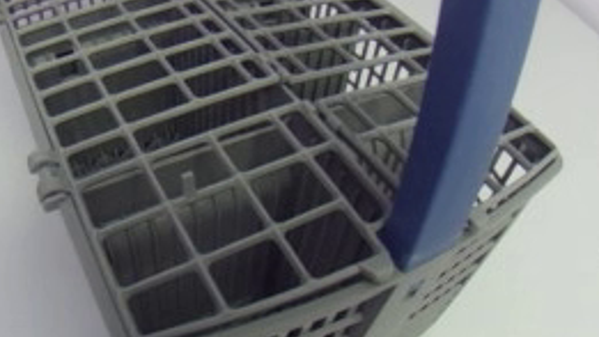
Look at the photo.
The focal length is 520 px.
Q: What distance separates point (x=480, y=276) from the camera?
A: 27.1 centimeters
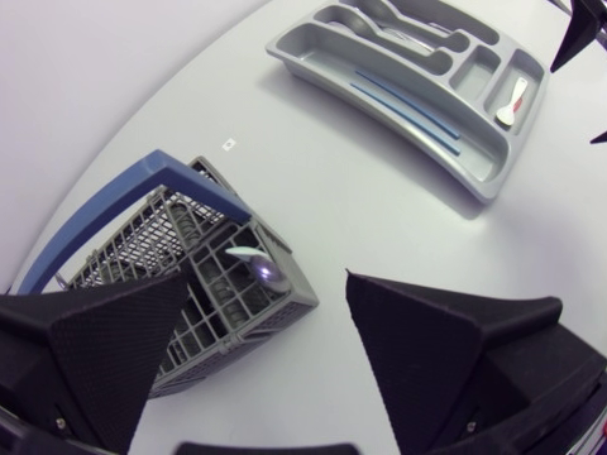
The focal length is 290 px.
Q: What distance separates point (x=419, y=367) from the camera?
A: 6.9 centimeters
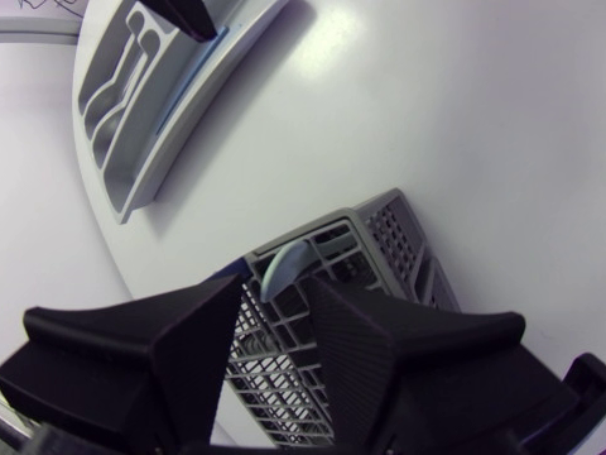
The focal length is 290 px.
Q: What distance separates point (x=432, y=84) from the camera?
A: 18.2 centimeters
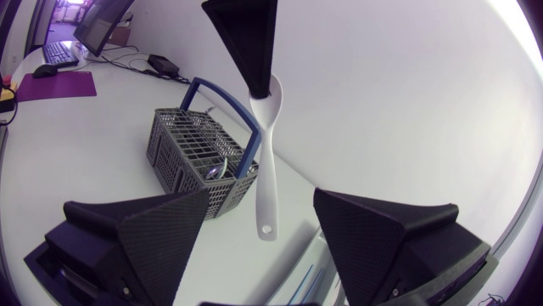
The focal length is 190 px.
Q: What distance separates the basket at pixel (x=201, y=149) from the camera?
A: 32.5 centimeters
